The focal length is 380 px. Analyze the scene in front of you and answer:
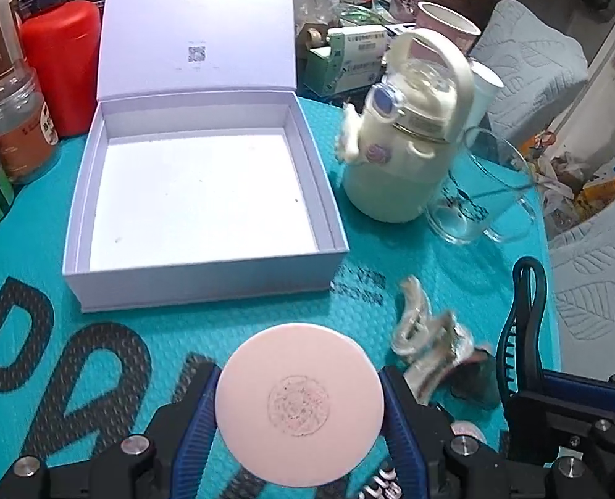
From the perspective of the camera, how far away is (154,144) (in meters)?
0.40

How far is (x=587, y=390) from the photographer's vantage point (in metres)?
0.13

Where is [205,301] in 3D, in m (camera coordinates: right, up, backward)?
(-0.085, -0.043, -0.307)

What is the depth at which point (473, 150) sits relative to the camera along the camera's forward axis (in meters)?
0.38

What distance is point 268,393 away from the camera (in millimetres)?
101

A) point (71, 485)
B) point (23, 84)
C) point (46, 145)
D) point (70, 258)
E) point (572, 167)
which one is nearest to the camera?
point (71, 485)

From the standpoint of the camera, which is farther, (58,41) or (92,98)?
(92,98)

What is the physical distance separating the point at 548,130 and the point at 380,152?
1.95m

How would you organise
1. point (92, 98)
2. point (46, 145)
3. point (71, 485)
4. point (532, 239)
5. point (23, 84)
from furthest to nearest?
point (532, 239) > point (92, 98) > point (46, 145) > point (23, 84) > point (71, 485)

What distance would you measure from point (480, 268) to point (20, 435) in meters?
0.48

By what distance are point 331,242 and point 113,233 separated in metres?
0.20

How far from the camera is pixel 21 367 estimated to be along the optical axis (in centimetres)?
23.6

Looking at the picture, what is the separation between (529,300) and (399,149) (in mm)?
183

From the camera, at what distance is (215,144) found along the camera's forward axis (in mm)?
413

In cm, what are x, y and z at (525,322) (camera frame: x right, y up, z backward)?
(10.5, -3.3, -15.8)

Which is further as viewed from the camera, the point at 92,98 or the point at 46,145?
the point at 92,98

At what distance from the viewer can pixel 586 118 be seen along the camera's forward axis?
5.047 ft

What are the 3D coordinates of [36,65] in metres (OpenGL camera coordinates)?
(-0.288, 0.205, -0.295)

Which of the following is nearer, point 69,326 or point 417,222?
point 69,326

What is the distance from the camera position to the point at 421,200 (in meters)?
0.36

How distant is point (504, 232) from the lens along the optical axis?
0.43m

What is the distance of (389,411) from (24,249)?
0.36 meters

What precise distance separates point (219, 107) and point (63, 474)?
15.83 inches
